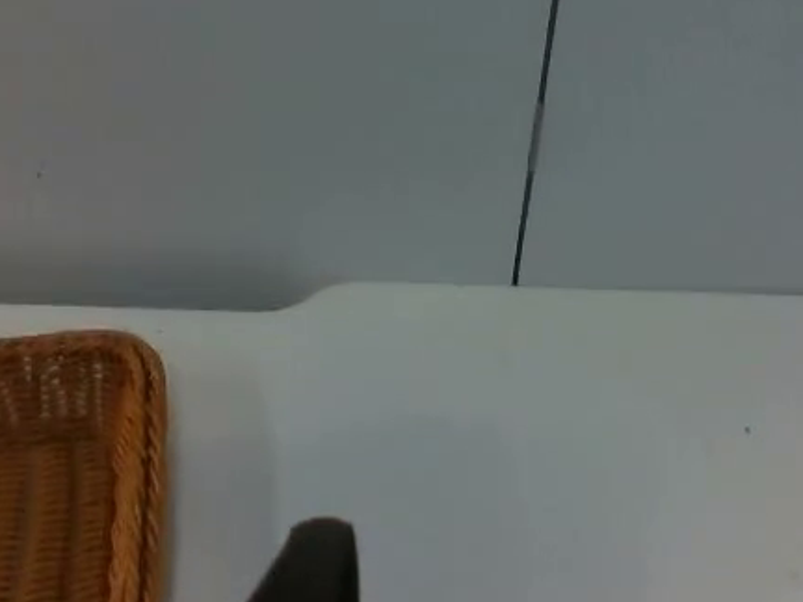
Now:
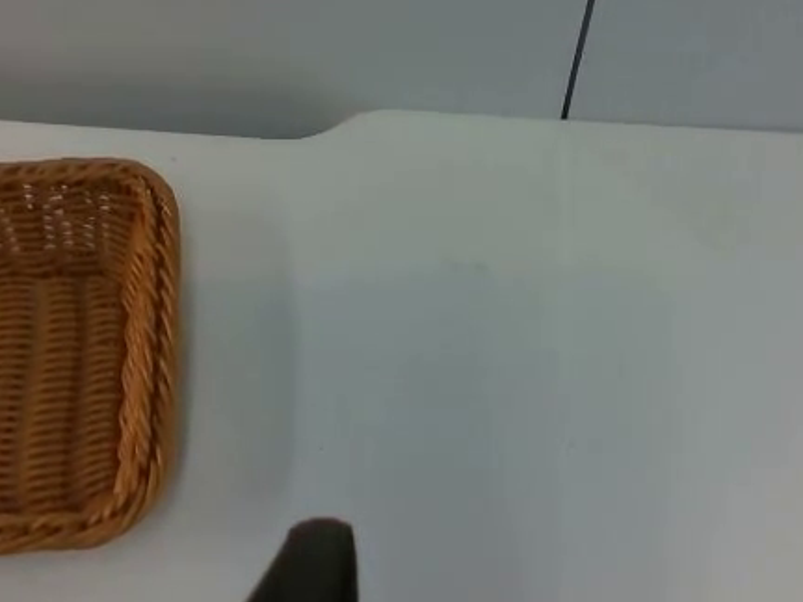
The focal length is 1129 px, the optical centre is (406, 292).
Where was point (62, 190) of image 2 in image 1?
[58, 361]
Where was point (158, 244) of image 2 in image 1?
[147, 406]
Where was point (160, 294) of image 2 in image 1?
[149, 452]
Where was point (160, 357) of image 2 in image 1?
[149, 511]
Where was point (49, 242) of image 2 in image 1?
[45, 411]
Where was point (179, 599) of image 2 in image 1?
out of view
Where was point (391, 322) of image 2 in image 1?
[363, 474]
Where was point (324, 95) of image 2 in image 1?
[297, 270]
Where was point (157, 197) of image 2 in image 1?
[146, 364]
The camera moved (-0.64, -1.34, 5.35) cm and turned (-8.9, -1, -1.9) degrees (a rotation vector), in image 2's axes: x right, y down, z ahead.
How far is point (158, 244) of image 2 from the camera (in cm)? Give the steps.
Match in image 1: (147, 406)
Lens distortion: small
Without the rotation = (147, 406) rotated by (8.9, 1, 1.9) degrees = (168, 222)
Disparity in y = 222 - 244 = -22 px
Pixels from centre = 222 - 292 = -70 px
Depth = (focal length × move down - pixels from centre × move ahead) / disparity = (1129 × (-1.34) - (-70) × 5.35) / (-22) = (-1512.86 - (-374.5)) / (-22) = -1138.36 / (-22) = 51.7 cm
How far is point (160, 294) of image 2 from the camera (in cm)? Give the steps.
Match in image 1: (149, 452)
Lens distortion: small
Without the rotation = (149, 452) rotated by (8.9, 1, 1.9) degrees = (170, 267)
Disparity in y = 267 - 294 = -27 px
Pixels from centre = 267 - 292 = -25 px
Depth = (focal length × move down - pixels from centre × move ahead) / disparity = (1129 × (-1.34) - (-25) × 5.35) / (-27) = (-1512.86 - (-133.75)) / (-27) = -1379.11 / (-27) = 51.1 cm
